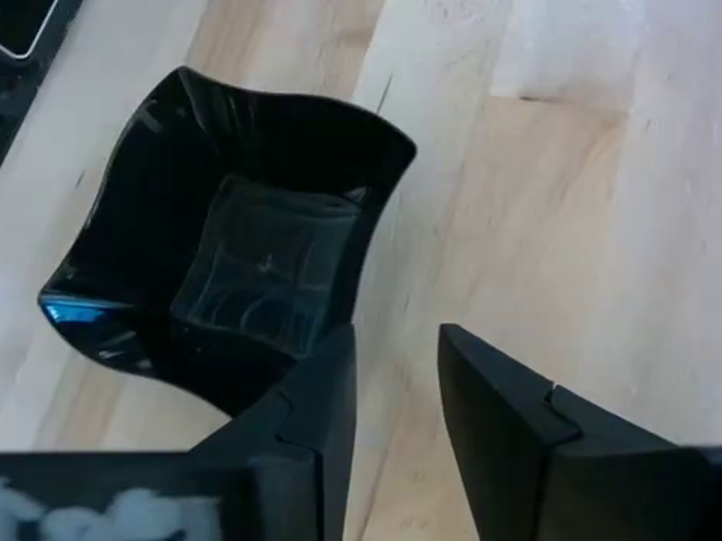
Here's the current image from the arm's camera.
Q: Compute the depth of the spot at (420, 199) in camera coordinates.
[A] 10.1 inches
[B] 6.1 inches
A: B
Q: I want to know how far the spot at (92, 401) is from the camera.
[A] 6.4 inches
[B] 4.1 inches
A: A
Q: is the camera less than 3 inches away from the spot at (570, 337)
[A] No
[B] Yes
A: A
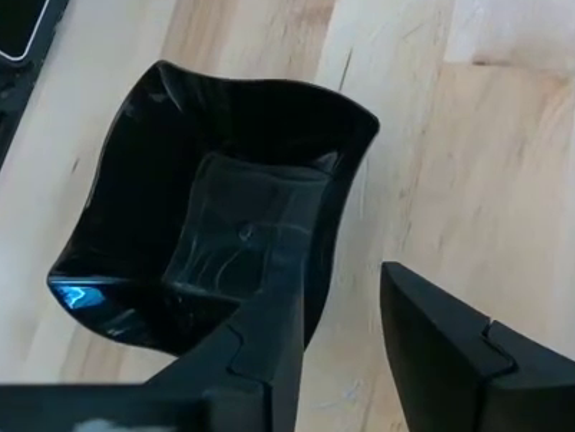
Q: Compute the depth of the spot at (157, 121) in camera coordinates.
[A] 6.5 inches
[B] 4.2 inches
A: A
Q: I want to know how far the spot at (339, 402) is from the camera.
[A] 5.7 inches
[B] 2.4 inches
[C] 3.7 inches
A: A
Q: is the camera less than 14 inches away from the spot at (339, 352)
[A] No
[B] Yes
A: B
